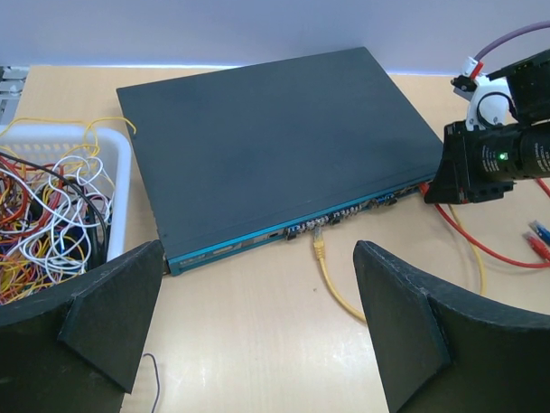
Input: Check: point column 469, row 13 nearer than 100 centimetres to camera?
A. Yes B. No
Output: A
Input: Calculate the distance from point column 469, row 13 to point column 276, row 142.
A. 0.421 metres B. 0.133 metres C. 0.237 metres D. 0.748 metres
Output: A
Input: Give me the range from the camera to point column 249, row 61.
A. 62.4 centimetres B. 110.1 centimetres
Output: A
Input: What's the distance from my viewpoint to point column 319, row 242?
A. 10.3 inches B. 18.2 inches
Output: B
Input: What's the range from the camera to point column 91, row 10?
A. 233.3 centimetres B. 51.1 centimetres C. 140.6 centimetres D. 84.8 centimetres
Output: B
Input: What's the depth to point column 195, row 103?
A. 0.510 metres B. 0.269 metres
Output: A
